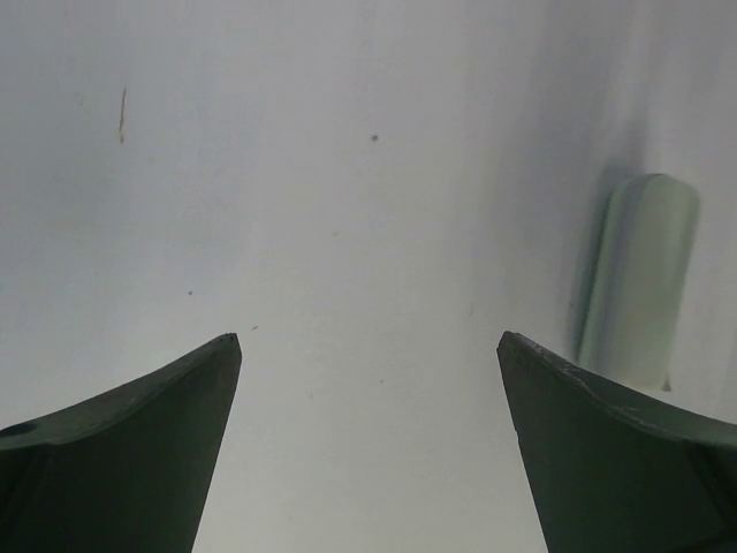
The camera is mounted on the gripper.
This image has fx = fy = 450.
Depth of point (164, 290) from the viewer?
23.0 cm.
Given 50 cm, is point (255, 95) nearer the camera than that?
Yep.
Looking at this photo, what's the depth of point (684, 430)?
7.2 cm.
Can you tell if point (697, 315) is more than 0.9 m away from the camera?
Nope.
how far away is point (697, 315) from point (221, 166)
47.9 cm.
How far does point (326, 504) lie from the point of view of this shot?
28.8 cm.
